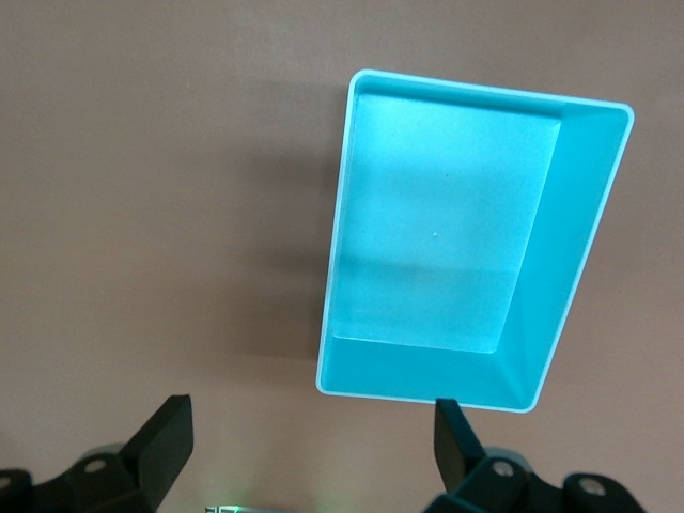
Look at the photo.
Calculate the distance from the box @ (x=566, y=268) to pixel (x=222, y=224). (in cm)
Best guess: 37 centimeters.

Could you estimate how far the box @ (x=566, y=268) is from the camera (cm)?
It's 41 centimeters away.

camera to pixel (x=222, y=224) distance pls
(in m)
I'd say 0.48 meters.

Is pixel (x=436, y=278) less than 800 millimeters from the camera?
yes

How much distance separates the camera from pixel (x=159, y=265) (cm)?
Its depth is about 50 centimeters.

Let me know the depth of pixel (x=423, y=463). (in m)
Looks like 0.61 meters.

